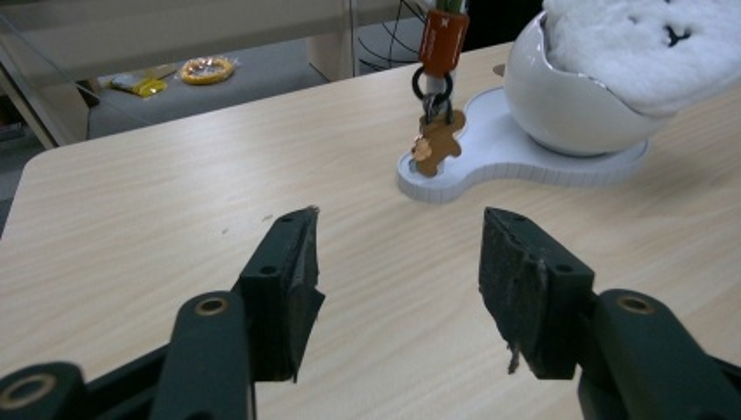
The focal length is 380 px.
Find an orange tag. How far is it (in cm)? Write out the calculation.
Position in the image: (446, 25)
Edge pixels: (422, 40), (459, 48)
Size in pixels = sqrt((459 - 422)^2 + (48 - 40)^2) = 38 px
Real size: about 2.4 cm
Distance from the camera = focal length * real size / size in pixels = 380 * 2.4 / 38 = 24.0 cm
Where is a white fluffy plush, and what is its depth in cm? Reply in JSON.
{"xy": [609, 34], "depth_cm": 26.7}
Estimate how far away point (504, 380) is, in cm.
19.7
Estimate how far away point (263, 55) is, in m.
2.298
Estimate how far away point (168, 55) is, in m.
1.385
